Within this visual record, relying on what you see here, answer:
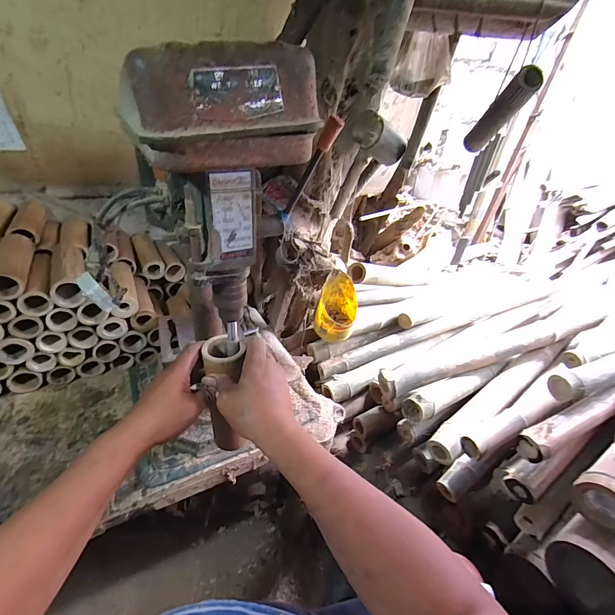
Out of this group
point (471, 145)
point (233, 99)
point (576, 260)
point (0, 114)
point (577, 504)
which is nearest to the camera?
point (233, 99)

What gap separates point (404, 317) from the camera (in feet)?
3.30

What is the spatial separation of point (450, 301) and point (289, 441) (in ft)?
3.12

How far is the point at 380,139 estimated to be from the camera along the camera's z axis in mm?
733

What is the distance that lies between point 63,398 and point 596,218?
7.066ft

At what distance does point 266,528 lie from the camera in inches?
39.72

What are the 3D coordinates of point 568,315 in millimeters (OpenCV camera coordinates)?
(760, 23, 1018)

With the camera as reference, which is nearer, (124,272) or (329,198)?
(124,272)

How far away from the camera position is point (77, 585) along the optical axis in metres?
0.89

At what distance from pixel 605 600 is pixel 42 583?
658 mm

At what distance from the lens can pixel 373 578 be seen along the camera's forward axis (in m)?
0.31

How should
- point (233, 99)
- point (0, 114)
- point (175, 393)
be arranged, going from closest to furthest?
point (233, 99)
point (175, 393)
point (0, 114)

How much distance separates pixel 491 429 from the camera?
741 mm

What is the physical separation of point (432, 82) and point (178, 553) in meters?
1.30

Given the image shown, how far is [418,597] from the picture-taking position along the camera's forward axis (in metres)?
0.29

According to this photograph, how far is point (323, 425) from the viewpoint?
2.324 ft

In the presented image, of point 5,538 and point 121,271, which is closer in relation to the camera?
point 5,538

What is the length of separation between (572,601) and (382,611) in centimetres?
40.7

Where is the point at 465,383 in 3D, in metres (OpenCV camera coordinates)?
(0.384, 0.186, 0.850)

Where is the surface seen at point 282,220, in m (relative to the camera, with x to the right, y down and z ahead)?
(-0.031, -0.108, 0.433)

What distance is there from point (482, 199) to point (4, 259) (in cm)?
200.6

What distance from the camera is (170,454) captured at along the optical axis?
2.050 ft

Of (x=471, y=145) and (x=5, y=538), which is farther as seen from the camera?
(x=471, y=145)
